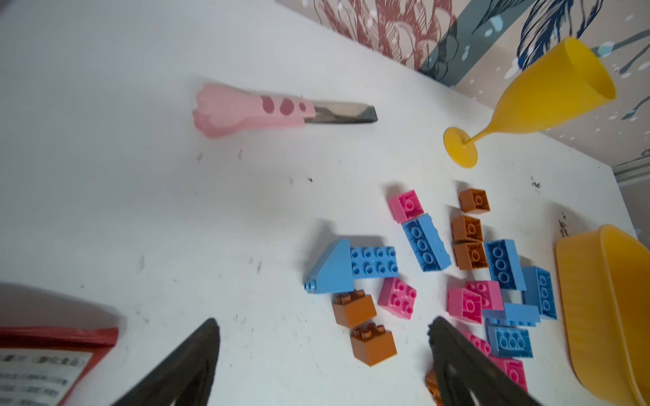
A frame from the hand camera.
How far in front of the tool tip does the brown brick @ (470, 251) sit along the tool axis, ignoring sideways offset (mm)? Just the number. 178
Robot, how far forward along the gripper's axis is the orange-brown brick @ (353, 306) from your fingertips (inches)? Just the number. 3.6
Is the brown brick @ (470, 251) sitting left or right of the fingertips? right
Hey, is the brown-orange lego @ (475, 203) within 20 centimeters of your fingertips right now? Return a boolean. False
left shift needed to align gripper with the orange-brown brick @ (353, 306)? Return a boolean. False
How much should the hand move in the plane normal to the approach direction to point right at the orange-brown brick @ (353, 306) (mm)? 30 right, 98 down
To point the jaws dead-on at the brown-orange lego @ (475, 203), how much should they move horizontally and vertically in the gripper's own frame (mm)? 227 right, 71 down
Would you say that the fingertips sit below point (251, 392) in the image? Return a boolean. False
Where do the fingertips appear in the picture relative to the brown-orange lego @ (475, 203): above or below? Below
